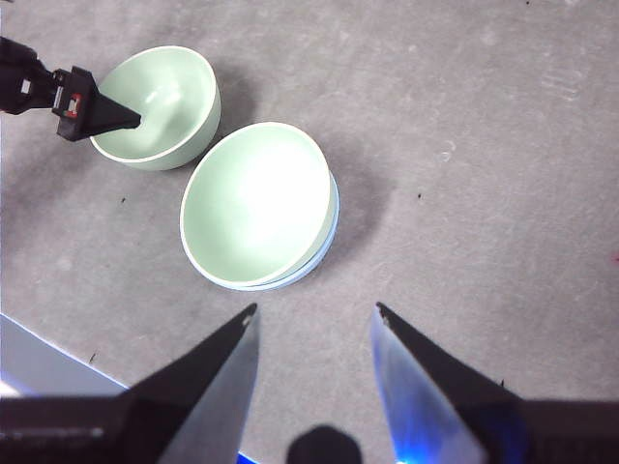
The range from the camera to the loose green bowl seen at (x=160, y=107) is 48.0 centimeters.
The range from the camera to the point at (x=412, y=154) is 40.5 centimeters.
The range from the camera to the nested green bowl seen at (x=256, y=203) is 40.9 centimeters.
